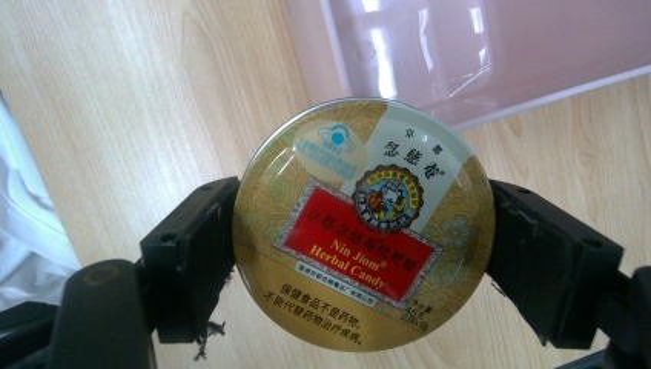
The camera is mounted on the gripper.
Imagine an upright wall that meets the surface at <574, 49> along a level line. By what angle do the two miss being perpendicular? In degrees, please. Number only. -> 3
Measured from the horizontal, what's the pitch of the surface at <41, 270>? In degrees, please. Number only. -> 38
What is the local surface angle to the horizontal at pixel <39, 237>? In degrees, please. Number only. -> 18
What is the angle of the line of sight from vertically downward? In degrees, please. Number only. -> 12
